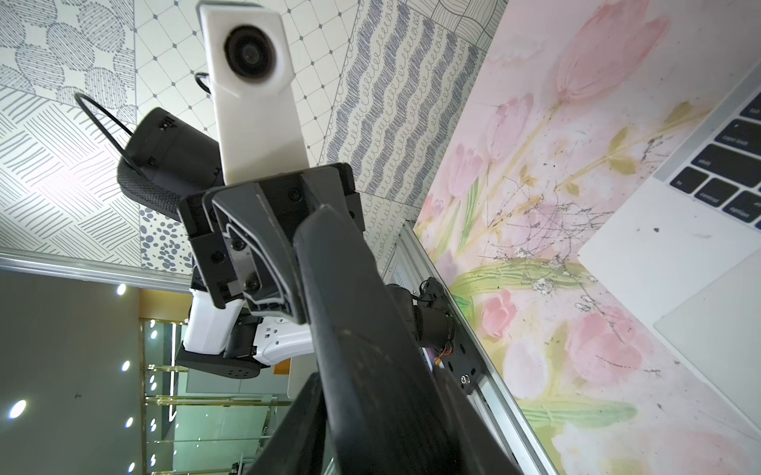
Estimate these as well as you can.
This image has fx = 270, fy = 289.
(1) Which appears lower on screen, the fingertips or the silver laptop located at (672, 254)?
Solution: The fingertips.
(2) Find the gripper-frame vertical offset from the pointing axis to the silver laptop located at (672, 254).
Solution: 1.0 in down.
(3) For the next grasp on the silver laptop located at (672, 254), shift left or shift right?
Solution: Right.
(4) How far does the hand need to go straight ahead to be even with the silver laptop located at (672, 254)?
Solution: 4.9 in.
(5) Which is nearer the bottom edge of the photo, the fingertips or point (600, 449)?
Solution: Point (600, 449).
